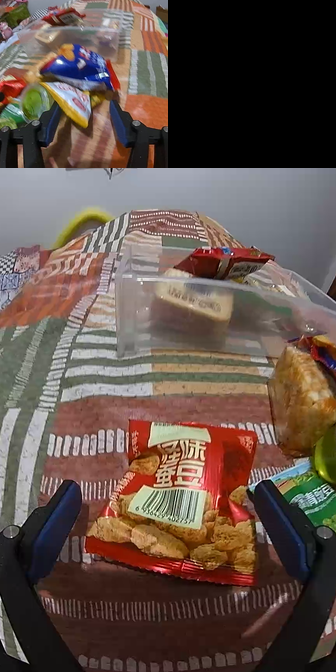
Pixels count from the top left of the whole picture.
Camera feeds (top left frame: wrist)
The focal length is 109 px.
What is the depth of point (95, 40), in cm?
18.9
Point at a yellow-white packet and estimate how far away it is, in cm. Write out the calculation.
Location: (74, 101)
Edge pixels: (49, 82), (90, 115)
Span in the image = sqrt((90 - 49)^2 + (115 - 82)^2) = 53 px
Physical span: about 5.7 cm
Depth = focal length * physical span / span in the image = 109 * 5.7 / 53 = 11.7 cm
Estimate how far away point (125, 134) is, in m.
0.066
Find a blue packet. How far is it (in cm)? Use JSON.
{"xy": [84, 64], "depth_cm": 13.9}
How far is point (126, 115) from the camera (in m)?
0.085
